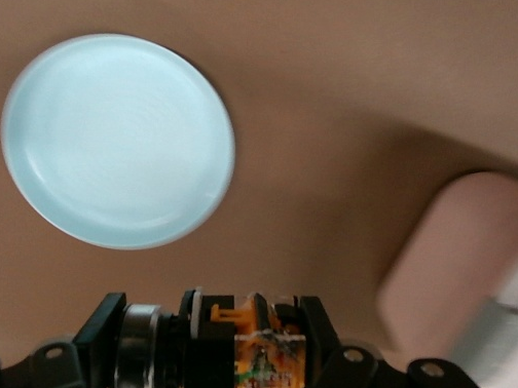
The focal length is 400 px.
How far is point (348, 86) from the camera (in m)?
0.346
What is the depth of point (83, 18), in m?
0.305
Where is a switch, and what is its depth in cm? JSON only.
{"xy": [231, 361], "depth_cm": 12.4}
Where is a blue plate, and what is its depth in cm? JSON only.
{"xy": [117, 142], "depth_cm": 34.1}
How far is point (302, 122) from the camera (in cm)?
35.5
